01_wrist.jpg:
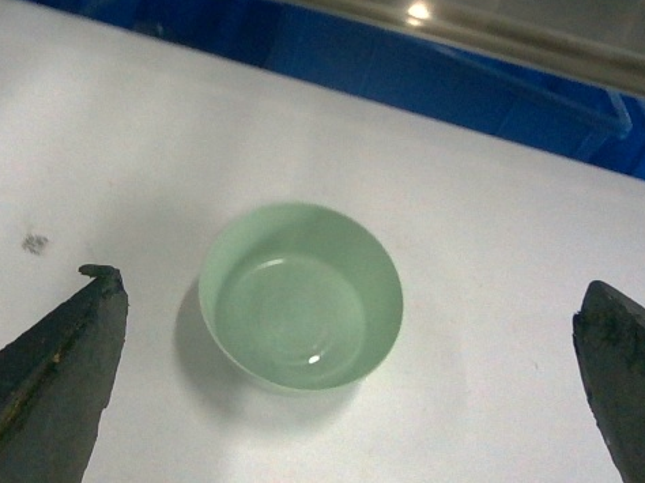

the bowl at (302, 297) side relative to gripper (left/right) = left
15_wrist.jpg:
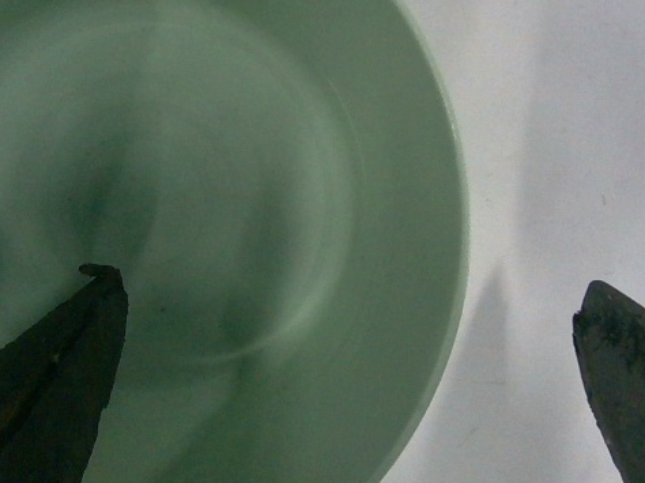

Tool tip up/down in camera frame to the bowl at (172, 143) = up
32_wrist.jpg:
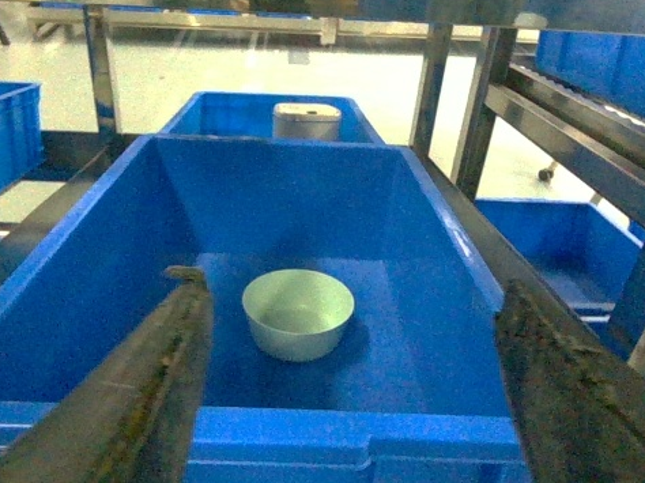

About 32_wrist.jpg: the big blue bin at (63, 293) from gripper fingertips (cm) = 38
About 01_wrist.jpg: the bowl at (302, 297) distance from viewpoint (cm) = 36
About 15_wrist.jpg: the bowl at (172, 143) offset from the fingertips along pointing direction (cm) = 3
